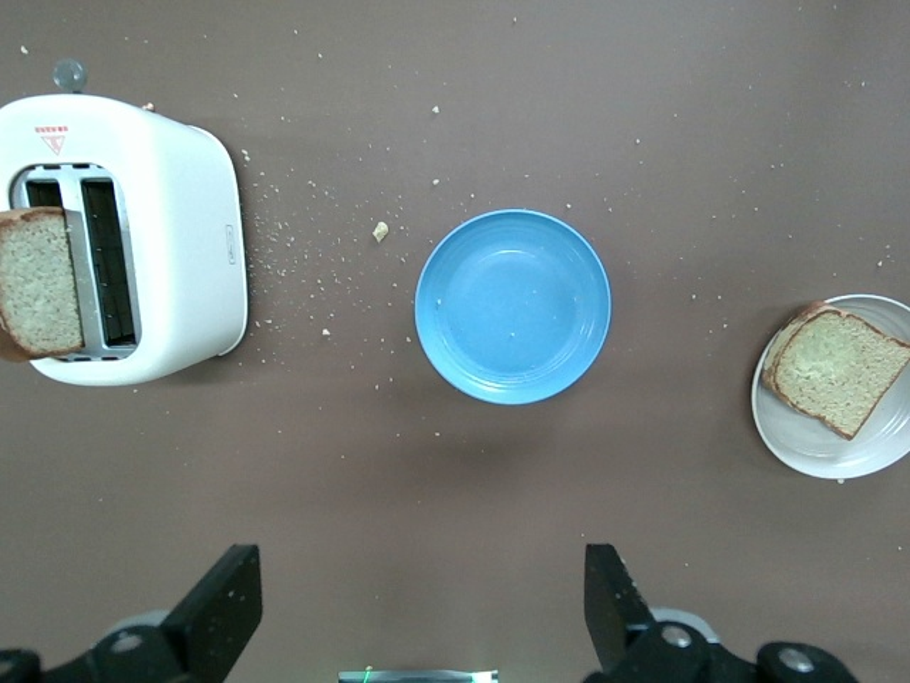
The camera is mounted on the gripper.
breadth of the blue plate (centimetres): 19.7
